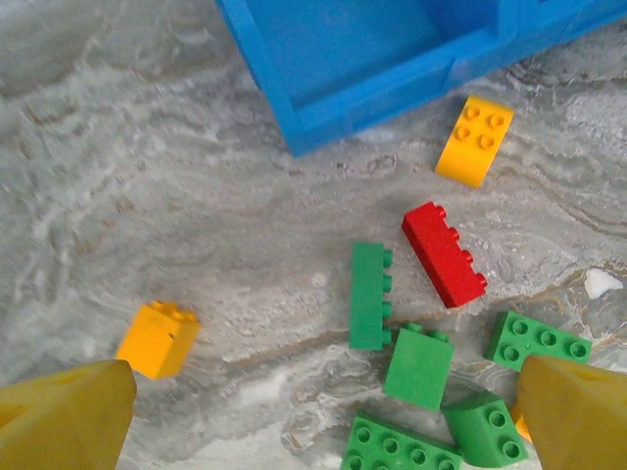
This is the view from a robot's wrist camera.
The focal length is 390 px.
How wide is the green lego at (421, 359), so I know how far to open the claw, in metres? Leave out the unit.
0.031
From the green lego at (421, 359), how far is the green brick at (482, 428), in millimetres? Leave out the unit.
48
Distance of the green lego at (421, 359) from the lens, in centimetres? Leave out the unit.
21.7
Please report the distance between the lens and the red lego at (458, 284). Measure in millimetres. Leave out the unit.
224
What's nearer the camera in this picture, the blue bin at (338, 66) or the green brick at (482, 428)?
green brick
